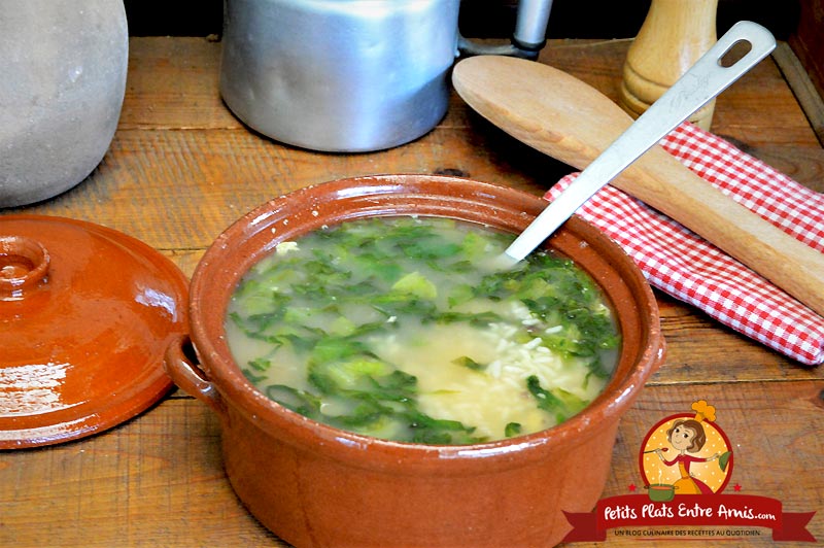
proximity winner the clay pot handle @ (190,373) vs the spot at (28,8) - The clay pot handle @ (190,373).
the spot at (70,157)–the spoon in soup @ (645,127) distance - 34 cm.
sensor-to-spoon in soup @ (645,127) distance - 89 cm.
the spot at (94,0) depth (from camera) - 97 cm.
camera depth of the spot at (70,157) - 101 cm.
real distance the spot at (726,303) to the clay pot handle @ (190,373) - 32 cm.
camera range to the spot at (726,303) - 95 cm.
